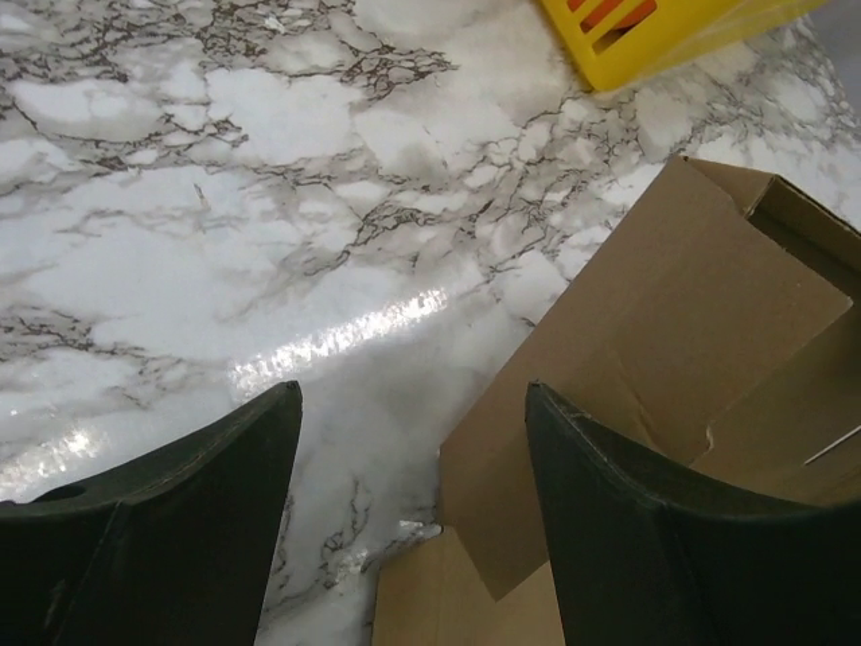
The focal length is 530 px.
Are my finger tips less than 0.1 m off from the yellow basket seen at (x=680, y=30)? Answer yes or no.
No.
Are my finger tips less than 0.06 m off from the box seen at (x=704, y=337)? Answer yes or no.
No.
